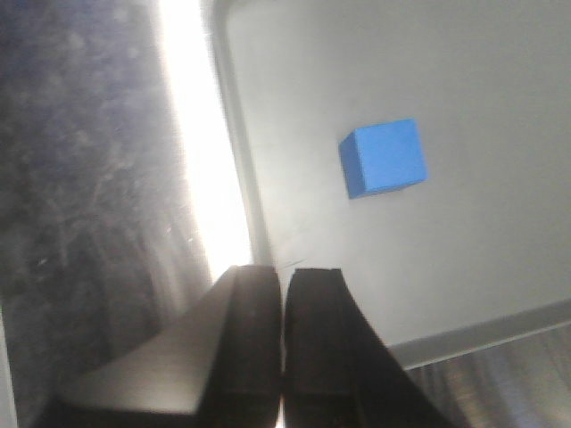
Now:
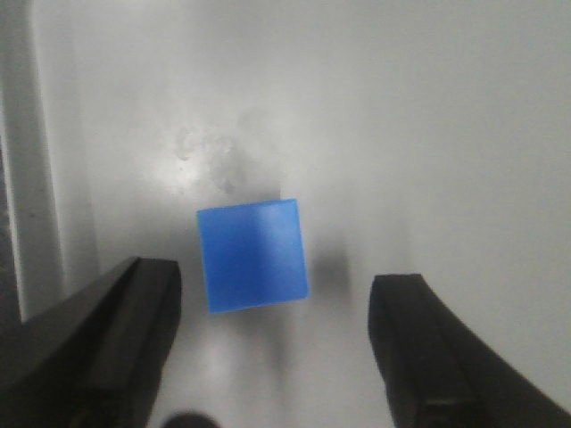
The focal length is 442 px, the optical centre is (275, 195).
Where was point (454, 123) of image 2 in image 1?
[515, 79]
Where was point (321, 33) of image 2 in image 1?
[416, 24]
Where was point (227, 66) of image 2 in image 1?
[356, 50]
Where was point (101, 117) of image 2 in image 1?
[280, 87]
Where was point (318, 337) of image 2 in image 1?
[437, 229]
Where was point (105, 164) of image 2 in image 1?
[285, 117]
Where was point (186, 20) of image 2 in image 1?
[328, 23]
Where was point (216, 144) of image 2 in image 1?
[354, 100]
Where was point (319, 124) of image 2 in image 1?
[421, 84]
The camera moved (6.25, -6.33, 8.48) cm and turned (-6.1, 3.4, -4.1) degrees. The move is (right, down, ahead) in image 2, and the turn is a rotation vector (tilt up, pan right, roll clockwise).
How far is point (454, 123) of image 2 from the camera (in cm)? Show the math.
Same point in image 1: (515, 79)
Lens distortion: small
Without the rotation = (515, 79) rotated by (6.1, -3.4, 4.1) degrees = (498, 48)
Shift in y = 48 - 123 = -75 px
Pixels from centre = 48 - 195 = -147 px
Depth = (focal length * move down - pixels from centre * move ahead) / shift = (442 * (-6.33) - (-147) * 8.48) / (-75) = (-2797.86 - (-1246.56)) / (-75) = -1551.3 / (-75) = 20.7 cm
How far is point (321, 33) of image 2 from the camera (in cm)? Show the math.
Same point in image 1: (416, 24)
Lens distortion: small
Without the rotation = (416, 24) rotated by (6.1, -3.4, 4.1) degrees = (407, -19)
Shift in x = 407 - 321 = 86 px
Pixels from centre = 407 - 275 = 132 px
Depth = (focal length * move right - pixels from centre * move ahead) / shift = (442 * 6.25 - 132 * 8.48) / 86 = (2762.5 - 1119.36) / 86 = 1643.14 / 86 = 19.1 cm
